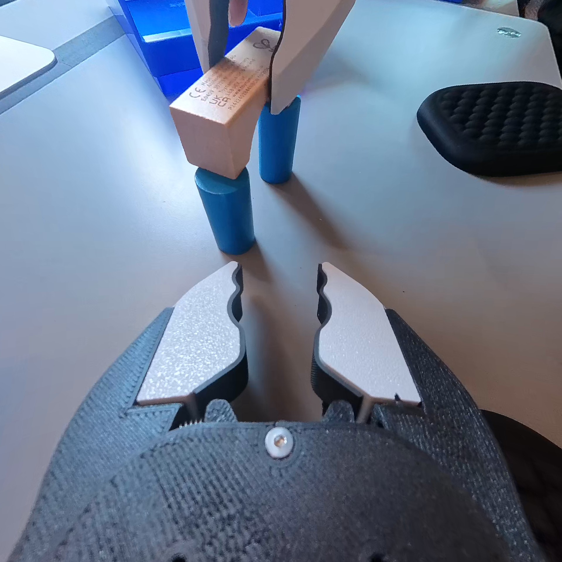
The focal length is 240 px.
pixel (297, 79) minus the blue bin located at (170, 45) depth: -9.9 cm
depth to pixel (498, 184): 22.4 cm
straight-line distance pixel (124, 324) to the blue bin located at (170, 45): 24.9 cm
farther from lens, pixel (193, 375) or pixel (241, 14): pixel (241, 14)
